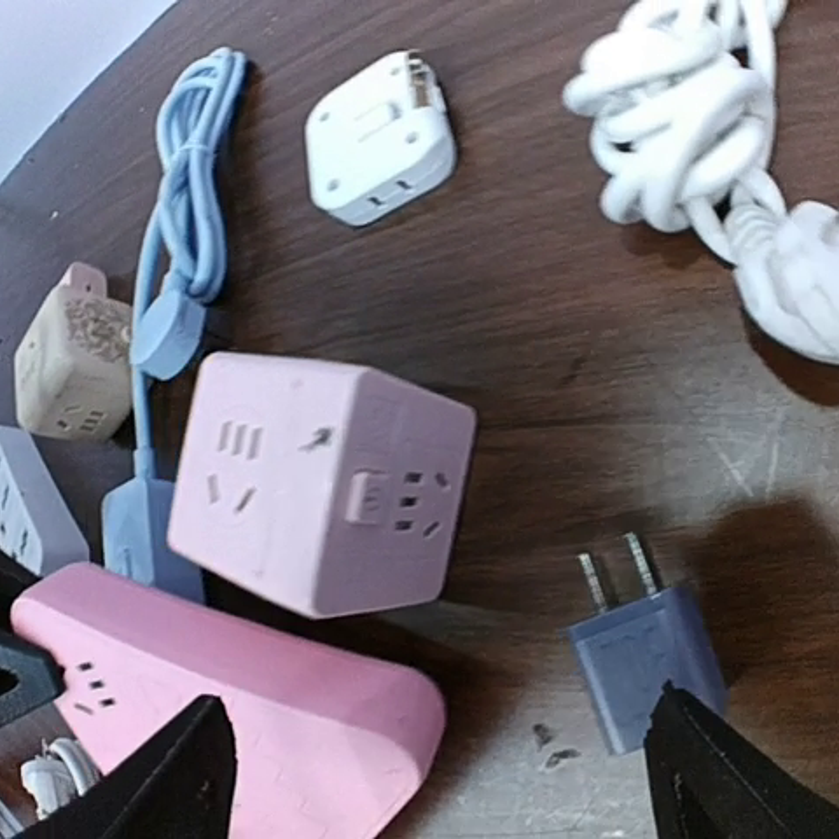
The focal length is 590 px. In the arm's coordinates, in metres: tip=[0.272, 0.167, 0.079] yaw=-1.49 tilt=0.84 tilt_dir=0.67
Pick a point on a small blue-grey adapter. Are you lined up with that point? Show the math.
Small blue-grey adapter: pixel (647, 665)
Spot straight below the gripper: (575, 667)
Error right in the image: about 0.026 m
Error up in the image: about 0.006 m
Image right, in the arm's axes = (cos(yaw), sin(yaw)) = (cos(-1.49), sin(-1.49)) = (0.081, -0.997)
Image up, in the arm's axes = (-sin(yaw), cos(yaw)) = (0.997, 0.081)
Move = error right * image right + error up * image up = 0.026 * (0.081, -0.997) + 0.006 * (0.997, 0.081) = (0.008, -0.025) m
New position = tip + move = (0.272, 0.167) + (0.008, -0.025) = (0.280, 0.142) m
Distance to move = sqrt(0.008^2 + (-0.025)^2) = 0.026 m
Lined up (within 0.02 m)? 0.026 >= 0.02, so no
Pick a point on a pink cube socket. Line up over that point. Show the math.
Pink cube socket: pixel (322, 481)
Spot straight below the gripper: (575, 667)
Error right in the image: about -0.035 m
Error up in the image: about 0.049 m
Image right, in the arm's axes = (cos(yaw), sin(yaw)) = (cos(-1.49), sin(-1.49)) = (0.081, -0.997)
Image up, in the arm's axes = (-sin(yaw), cos(yaw)) = (0.997, 0.081)
Move = error right * image right + error up * image up = -0.035 * (0.081, -0.997) + 0.049 * (0.997, 0.081) = (0.046, 0.039) m
New position = tip + move = (0.272, 0.167) + (0.046, 0.039) = (0.318, 0.206) m
Distance to move = sqrt(0.046^2 + 0.039^2) = 0.060 m
Lined up already (within 0.02 m)? 0.060 >= 0.02, so no
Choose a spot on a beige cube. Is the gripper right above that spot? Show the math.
Beige cube: pixel (74, 359)
Spot straight below the gripper: (575, 667)
Error right in the image: about -0.201 m
Error up in the image: about 0.117 m
Image right, in the arm's axes = (cos(yaw), sin(yaw)) = (cos(-1.49), sin(-1.49)) = (0.081, -0.997)
Image up, in the arm's axes = (-sin(yaw), cos(yaw)) = (0.997, 0.081)
Move = error right * image right + error up * image up = -0.201 * (0.081, -0.997) + 0.117 * (0.997, 0.081) = (0.100, 0.210) m
New position = tip + move = (0.272, 0.167) + (0.100, 0.210) = (0.372, 0.377) m
Distance to move = sqrt(0.100^2 + 0.210^2) = 0.233 m
Lined up (within 0.02 m)? 0.233 >= 0.02, so no
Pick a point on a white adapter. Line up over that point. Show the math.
White adapter: pixel (376, 140)
Spot straight below the gripper: (575, 667)
Error right in the image: about -0.054 m
Error up in the image: about 0.179 m
Image right, in the arm's axes = (cos(yaw), sin(yaw)) = (cos(-1.49), sin(-1.49)) = (0.081, -0.997)
Image up, in the arm's axes = (-sin(yaw), cos(yaw)) = (0.997, 0.081)
Move = error right * image right + error up * image up = -0.054 * (0.081, -0.997) + 0.179 * (0.997, 0.081) = (0.174, 0.068) m
New position = tip + move = (0.272, 0.167) + (0.174, 0.068) = (0.446, 0.235) m
Distance to move = sqrt(0.174^2 + 0.068^2) = 0.187 m
Lined up already (within 0.02 m)? 0.187 >= 0.02, so no
